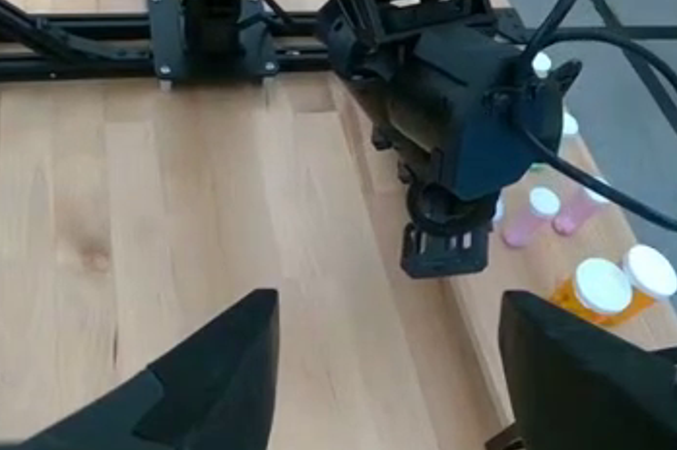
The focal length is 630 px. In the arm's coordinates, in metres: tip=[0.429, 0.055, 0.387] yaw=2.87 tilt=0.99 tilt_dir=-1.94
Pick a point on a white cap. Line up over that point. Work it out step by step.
White cap: at (648, 268)
Where the gripper would land: below the picture
Offset right in the picture: about 0.287 m
Offset up in the picture: about 0.204 m
Picture right, in the arm's axes = (cos(yaw), sin(yaw)) = (cos(2.87), sin(2.87)) = (-0.963, 0.268)
Picture up, in the arm's axes = (-sin(yaw), cos(yaw)) = (-0.268, -0.963)
Move = offset right * picture right + offset up * picture up = 0.287 * (-0.963, 0.268) + 0.204 * (-0.268, -0.963) = (-0.331, -0.120) m
Target = tip + move = (0.429, 0.055) + (-0.331, -0.120) = (0.098, -0.065) m
Distance to move = sqrt((-0.331)^2 + (-0.120)^2) = 0.352 m
Lined up to begin with (within 0.02 m)? 0.352 >= 0.02, so no
